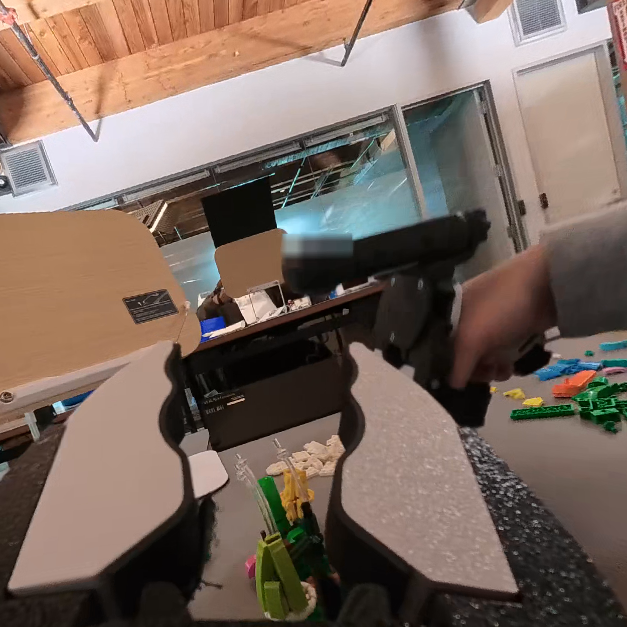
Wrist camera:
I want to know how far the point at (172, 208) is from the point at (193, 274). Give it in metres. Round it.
It comes to 0.7 m.
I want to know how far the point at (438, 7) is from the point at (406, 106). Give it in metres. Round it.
It comes to 0.9 m.
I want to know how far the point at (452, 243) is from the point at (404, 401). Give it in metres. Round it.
It comes to 0.2 m.
